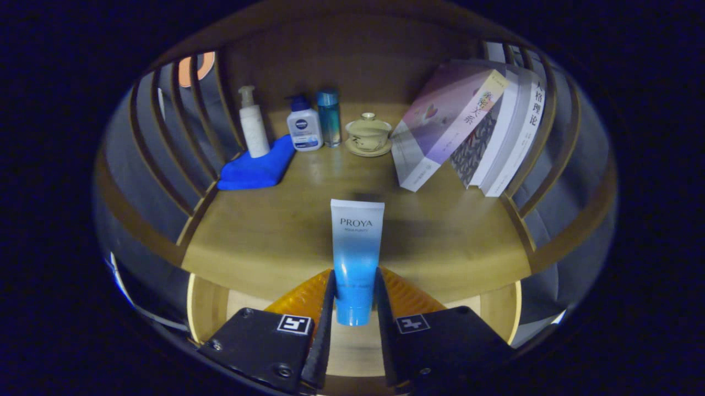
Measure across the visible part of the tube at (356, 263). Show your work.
Actual size ≈ 3.5 cm
Edges: (333, 262), (378, 265)
Size in pixels = √((378 − 333)² + (265 − 262)²) = 45 px
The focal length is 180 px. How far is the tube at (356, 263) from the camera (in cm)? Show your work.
Depth = focal length × actual size ÷ size in pixels = 180 × 3.5 ÷ 45 = 14.0 cm
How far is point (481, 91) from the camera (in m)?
0.114
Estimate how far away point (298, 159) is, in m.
0.327
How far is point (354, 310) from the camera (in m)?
0.113
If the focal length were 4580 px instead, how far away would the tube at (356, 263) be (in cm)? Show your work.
Depth = focal length × actual size ÷ size in pixels = 4580 × 3.5 ÷ 45 = 356.2 cm
